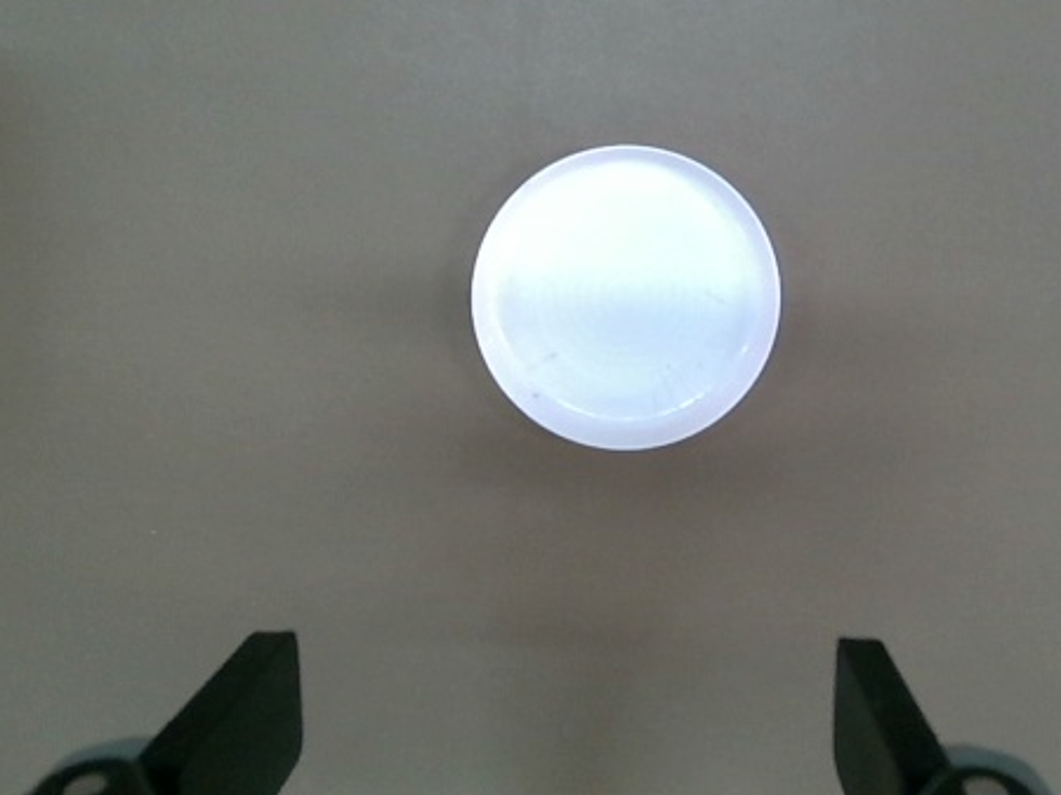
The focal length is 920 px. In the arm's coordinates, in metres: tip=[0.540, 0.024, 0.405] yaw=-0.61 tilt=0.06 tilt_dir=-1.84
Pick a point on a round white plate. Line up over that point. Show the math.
Round white plate: at (625, 286)
Going straight down, the gripper lands at: (597, 310)
Error right in the picture ~ 0.018 m
Error up in the picture ~ 0.015 m
Picture right, in the arm's axes = (cos(yaw), sin(yaw)) = (cos(-0.61), sin(-0.61)) = (0.820, -0.573)
Picture up, in the arm's axes = (-sin(yaw), cos(yaw)) = (0.573, 0.820)
Move = error right * picture right + error up * picture up = 0.018 * (0.820, -0.573) + 0.015 * (0.573, 0.820) = (0.023, 0.002) m
New position = tip + move = (0.540, 0.024) + (0.023, 0.002) = (0.563, 0.026) m
Distance to move = sqrt(0.023**2 + 0.002**2) = 0.023 m
Lined up before moving (within 0.02 m)? 0.023 >= 0.02, so no
